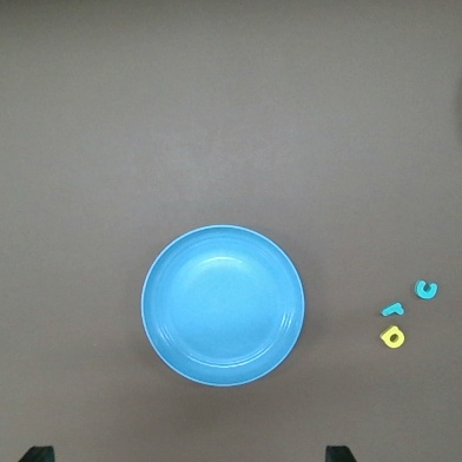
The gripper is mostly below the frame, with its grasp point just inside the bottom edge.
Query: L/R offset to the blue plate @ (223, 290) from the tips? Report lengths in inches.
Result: 0.5 inches right
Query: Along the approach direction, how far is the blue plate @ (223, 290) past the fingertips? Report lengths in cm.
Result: 40.7 centimetres
